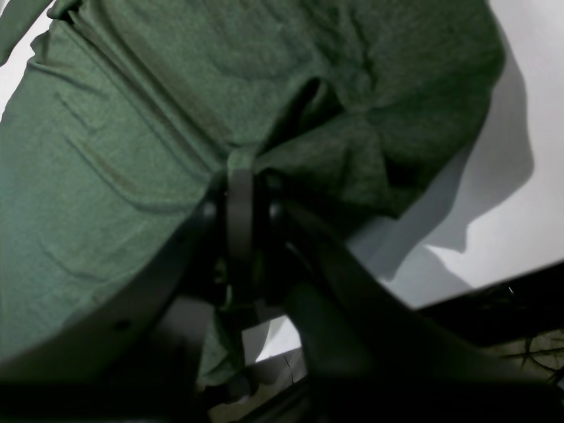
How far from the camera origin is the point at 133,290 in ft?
0.21

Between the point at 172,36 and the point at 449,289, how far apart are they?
0.26 meters

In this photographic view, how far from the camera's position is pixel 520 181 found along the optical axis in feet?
0.41

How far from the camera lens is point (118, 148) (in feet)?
0.94

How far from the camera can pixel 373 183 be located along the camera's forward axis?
0.404 feet

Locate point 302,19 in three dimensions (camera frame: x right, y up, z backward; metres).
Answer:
(0.010, 0.099, -0.165)

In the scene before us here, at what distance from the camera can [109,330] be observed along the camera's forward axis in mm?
54

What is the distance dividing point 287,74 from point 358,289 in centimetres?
14.6

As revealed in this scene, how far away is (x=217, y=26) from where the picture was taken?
22.2 centimetres

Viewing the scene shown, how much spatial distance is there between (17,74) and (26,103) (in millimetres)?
118

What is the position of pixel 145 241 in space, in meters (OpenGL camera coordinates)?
(-0.108, -0.024, -0.253)

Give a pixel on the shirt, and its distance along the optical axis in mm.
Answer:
[120,146], 287 mm

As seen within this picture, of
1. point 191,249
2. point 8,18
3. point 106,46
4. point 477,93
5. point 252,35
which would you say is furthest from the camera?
point 8,18

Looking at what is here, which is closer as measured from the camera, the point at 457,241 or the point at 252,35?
the point at 457,241

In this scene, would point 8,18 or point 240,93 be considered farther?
point 8,18

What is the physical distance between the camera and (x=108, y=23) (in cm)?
31.7

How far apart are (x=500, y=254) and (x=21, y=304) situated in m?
0.50

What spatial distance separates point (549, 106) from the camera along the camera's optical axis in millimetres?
122
